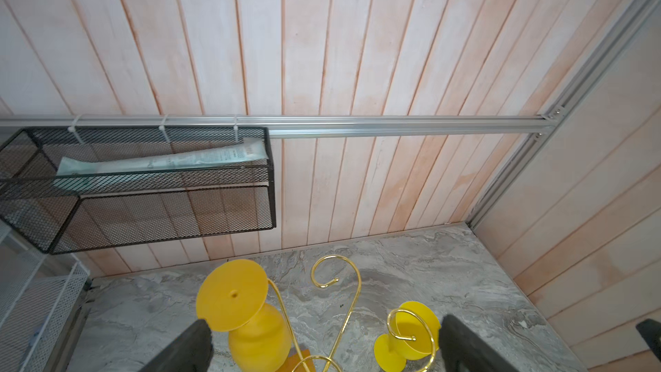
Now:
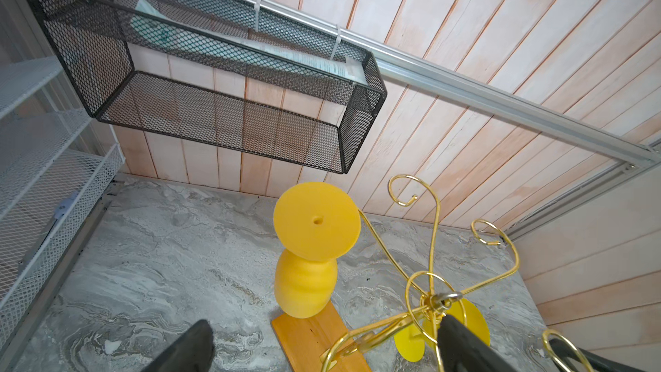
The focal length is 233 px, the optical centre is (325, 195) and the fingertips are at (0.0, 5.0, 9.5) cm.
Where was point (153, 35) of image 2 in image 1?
[74, 186]
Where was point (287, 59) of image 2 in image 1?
[185, 167]
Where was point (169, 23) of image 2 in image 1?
[84, 175]
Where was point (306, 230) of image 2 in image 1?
[226, 305]
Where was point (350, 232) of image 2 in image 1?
[259, 297]
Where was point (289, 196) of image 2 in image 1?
[210, 278]
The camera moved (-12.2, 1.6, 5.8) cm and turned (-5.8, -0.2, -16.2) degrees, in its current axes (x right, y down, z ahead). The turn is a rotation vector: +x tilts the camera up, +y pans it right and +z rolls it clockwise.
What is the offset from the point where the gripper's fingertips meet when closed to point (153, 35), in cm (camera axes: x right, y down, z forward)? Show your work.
Match in image 1: (74, 186)
Lens distortion: small
Without the rotation = (74, 186) rotated by (5.8, 0.2, 16.2) degrees = (86, 91)
Shift in x = 86 - 153 = -67 px
Pixels from centre = 86 - 325 = -239 px
Depth = (focal length * move right - pixels from centre * move ahead) / shift = (233 * (-12.2) - (-239) * 5.8) / (-67) = (-2842.6 - (-1386.2)) / (-67) = -1456.4 / (-67) = 21.7 cm
Right of the camera ~ -16.1 cm
Down from the camera ~ -14.0 cm
Offset = (right, down, depth) - fingertips = (-16.1, -14.0, 21.7) - (0.0, 5.0, 9.5) = (-16.1, -19.0, 12.2) cm
Would the fingertips close on that exact spot? no
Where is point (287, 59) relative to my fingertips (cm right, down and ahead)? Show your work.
Match in image 1: (185, 167)
Lens distortion: small
Without the rotation = (185, 167) rotated by (5.8, 0.2, 16.2) degrees = (199, 104)
Shift in x = 199 - 287 = -88 px
Pixels from centre = 199 - 325 = -126 px
Depth = (focal length * move right - pixels from centre * move ahead) / shift = (233 * (-12.2) - (-126) * 5.8) / (-88) = (-2842.6 - (-730.8)) / (-88) = -2111.8 / (-88) = 24.0 cm
Right of the camera ~ -3.9 cm
Down from the camera ~ -13.1 cm
Offset = (right, down, depth) - fingertips = (-3.9, -13.1, 24.0) - (0.0, 5.0, 9.5) = (-3.9, -18.1, 14.5) cm
Would the fingertips close on that exact spot? no
